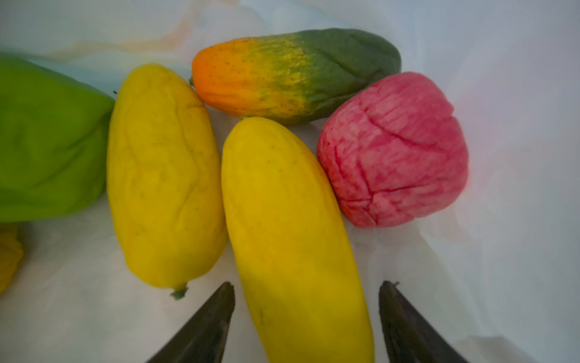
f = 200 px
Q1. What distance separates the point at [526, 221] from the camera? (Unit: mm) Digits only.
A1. 137

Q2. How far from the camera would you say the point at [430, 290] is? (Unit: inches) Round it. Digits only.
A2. 5

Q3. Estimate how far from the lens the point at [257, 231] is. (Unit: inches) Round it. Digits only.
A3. 3

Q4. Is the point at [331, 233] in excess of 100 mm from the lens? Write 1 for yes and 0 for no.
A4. 0

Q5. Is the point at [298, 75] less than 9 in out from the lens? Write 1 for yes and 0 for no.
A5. 1

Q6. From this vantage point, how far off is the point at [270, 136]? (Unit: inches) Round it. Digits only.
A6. 4

